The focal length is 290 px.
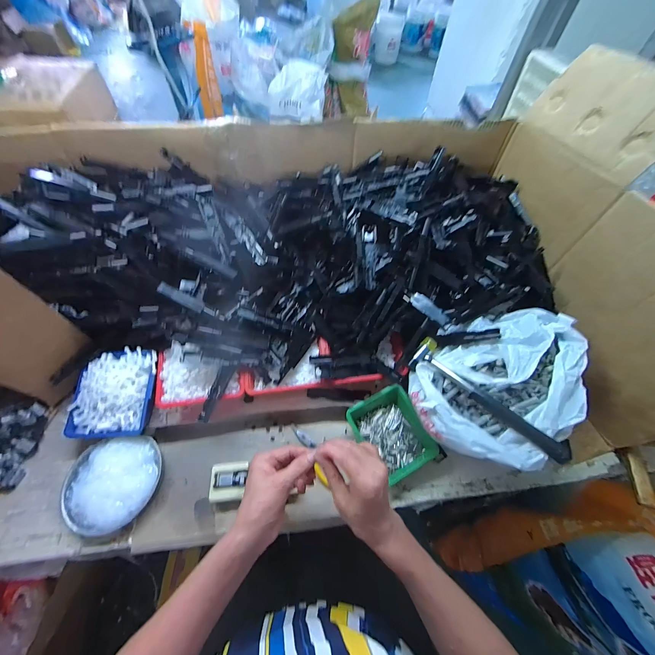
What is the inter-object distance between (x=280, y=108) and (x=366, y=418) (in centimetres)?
175.3

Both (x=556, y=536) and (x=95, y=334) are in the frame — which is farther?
(x=556, y=536)

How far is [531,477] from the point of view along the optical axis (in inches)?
18.80

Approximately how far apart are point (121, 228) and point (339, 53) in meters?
2.395

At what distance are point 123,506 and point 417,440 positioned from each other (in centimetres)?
46.1

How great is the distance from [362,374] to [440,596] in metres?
0.303

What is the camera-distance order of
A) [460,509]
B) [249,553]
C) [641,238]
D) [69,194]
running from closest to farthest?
[249,553] < [641,238] < [69,194] < [460,509]

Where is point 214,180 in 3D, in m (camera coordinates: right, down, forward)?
(-0.221, -0.289, 0.563)

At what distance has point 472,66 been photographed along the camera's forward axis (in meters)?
1.141

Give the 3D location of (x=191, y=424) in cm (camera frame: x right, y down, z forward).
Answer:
(-24.3, 17.2, 51.3)

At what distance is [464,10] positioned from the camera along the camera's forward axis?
45.42 inches

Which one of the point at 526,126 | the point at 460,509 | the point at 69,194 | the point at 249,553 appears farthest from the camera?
the point at 460,509

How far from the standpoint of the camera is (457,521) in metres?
0.908

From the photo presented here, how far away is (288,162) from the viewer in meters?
0.544

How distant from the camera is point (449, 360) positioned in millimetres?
476

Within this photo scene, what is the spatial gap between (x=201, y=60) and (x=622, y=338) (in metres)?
2.548

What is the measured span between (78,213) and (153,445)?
0.389 m

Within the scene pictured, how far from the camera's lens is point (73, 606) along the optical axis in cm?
63.1

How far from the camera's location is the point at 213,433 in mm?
507

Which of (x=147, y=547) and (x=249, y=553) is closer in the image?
(x=249, y=553)

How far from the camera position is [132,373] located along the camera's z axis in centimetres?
48.6

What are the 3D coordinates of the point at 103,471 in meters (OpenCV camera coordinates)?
(-0.337, 0.216, 0.430)

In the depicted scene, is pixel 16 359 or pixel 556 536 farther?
pixel 556 536
